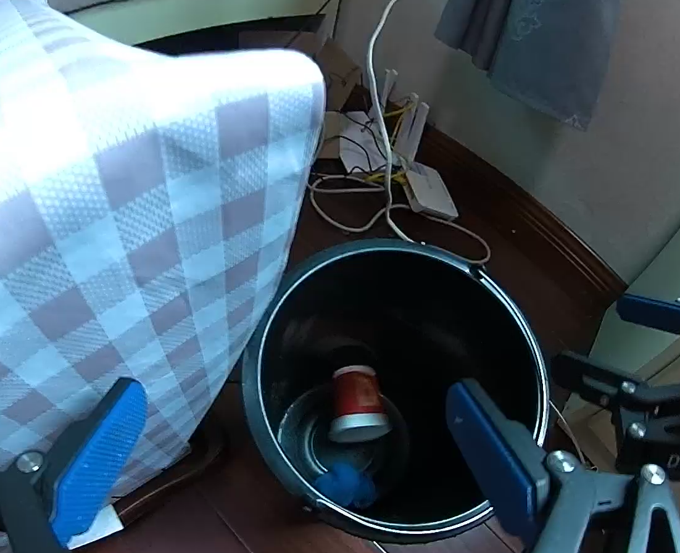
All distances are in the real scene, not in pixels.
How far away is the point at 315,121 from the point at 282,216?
0.038 metres

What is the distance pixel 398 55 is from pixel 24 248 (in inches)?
36.58

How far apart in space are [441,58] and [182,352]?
0.838 metres

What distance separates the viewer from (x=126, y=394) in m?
0.097

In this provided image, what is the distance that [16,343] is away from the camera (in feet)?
0.230

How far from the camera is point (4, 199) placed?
54 millimetres

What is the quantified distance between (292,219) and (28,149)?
0.095 metres

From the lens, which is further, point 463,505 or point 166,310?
point 463,505

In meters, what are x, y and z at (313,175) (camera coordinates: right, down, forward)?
(-0.051, -0.205, 0.747)

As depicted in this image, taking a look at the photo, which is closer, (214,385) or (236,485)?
(214,385)

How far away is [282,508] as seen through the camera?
1.262 feet

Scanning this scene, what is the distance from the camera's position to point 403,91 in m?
0.847

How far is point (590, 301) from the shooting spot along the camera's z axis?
70.2 centimetres

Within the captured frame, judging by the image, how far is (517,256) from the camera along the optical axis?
2.396 feet

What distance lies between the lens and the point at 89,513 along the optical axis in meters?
0.066

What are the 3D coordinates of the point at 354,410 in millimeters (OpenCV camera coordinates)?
(18, 146, 396)

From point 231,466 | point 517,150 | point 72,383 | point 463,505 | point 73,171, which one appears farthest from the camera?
point 517,150

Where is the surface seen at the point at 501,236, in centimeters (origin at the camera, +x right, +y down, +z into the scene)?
(34.8, -8.5, 75.7)

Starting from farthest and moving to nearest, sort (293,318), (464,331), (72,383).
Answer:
(464,331) → (293,318) → (72,383)

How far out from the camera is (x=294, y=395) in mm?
436

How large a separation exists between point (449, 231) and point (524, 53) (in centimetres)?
37.5

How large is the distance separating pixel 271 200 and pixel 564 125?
73.8 cm

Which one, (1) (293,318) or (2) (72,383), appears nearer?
(2) (72,383)
